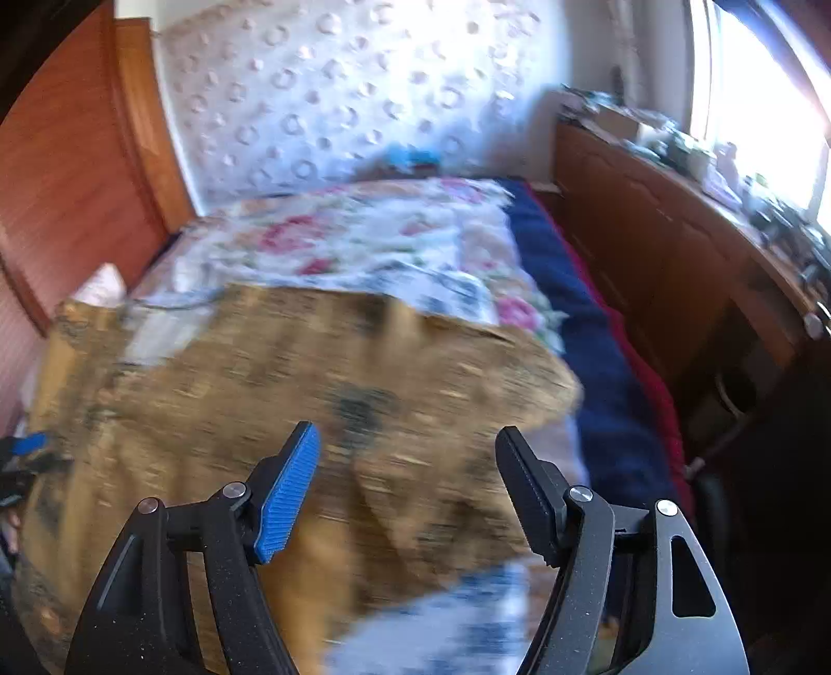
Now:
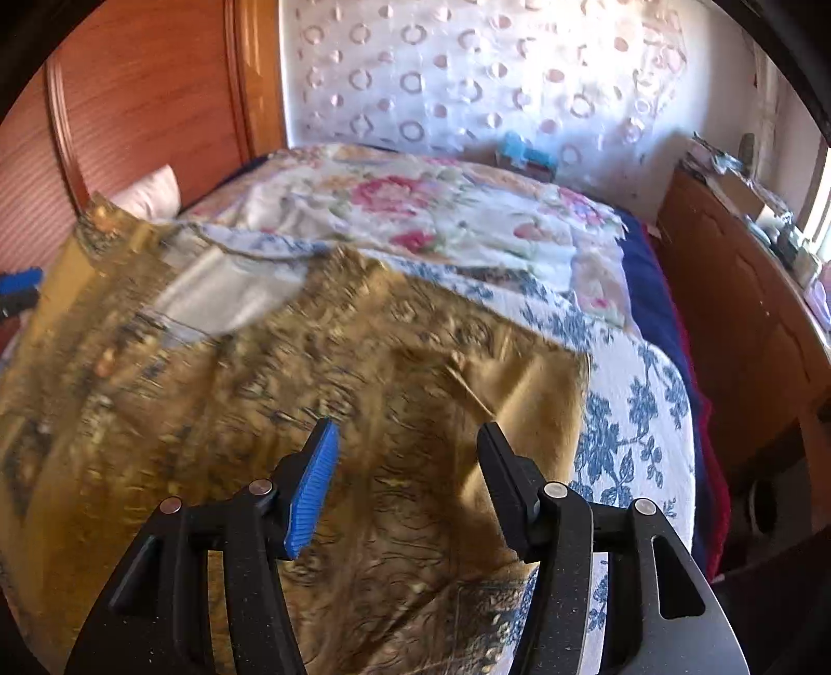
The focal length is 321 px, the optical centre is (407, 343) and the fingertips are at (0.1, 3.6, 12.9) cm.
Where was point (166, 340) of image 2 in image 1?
[143, 369]
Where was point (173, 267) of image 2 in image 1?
[131, 330]
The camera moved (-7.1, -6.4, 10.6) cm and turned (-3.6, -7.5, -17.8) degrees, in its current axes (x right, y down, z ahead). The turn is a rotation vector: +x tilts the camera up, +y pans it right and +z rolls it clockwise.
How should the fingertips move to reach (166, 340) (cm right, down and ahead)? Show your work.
In image 1: (143, 369)
Lens distortion: too large to triangulate
Depth by eye ≈ 15.7 cm
Right of the camera ≈ -14.8 cm
Down from the camera ≈ -0.2 cm
Offset = (right, down, depth) - fingertips = (-14.8, -0.2, 15.7) - (0.1, 3.6, 12.9) = (-14.9, -3.8, 2.8) cm
Between the fingers? no
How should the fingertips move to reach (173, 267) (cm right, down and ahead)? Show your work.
In image 1: (131, 330)
Lens distortion: too large to triangulate
Depth by eye ≈ 20.5 cm
Right of the camera ≈ -19.1 cm
Down from the camera ≈ -6.2 cm
Offset = (right, down, depth) - fingertips = (-19.1, -6.2, 20.5) - (0.1, 3.6, 12.9) = (-19.2, -9.8, 7.6) cm
Between the fingers? no
